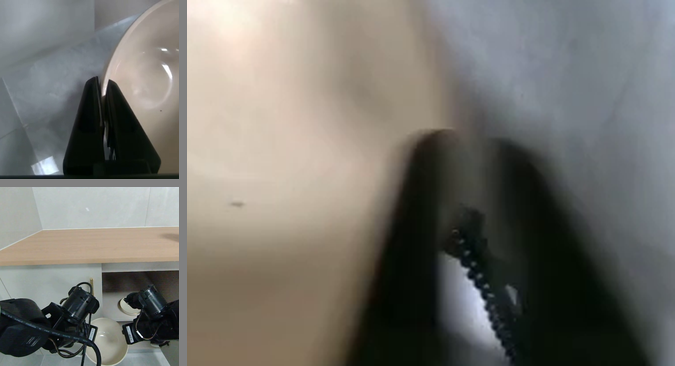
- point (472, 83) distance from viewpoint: 693 mm.
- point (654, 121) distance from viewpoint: 648 mm.
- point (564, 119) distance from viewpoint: 674 mm.
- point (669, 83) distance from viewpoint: 637 mm.
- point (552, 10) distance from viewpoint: 654 mm.
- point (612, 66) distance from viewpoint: 649 mm.
